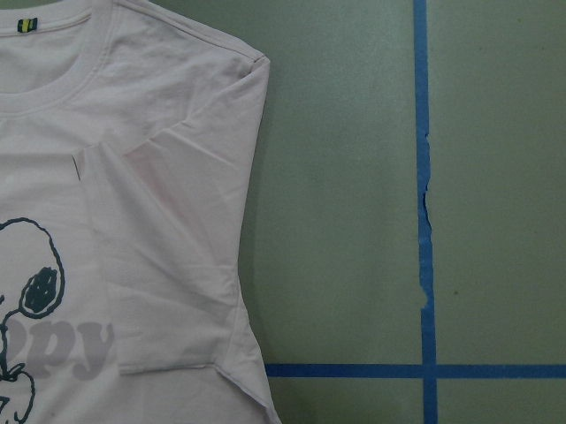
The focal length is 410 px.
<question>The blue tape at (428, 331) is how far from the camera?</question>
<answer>30.0 centimeters</answer>
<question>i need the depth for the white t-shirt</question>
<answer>32.6 centimeters</answer>
